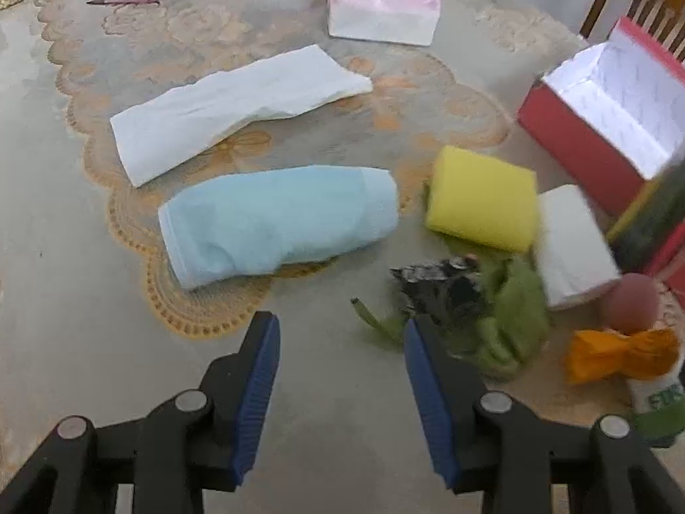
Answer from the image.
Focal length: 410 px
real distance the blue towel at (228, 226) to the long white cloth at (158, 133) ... 10.1cm
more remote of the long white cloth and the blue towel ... the long white cloth
